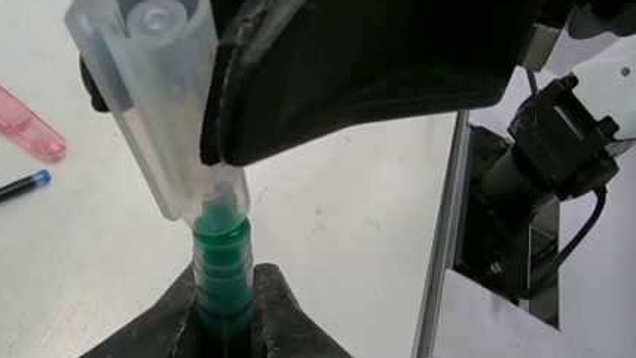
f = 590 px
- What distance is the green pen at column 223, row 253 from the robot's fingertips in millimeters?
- About 56 mm from the green pen at column 223, row 253.
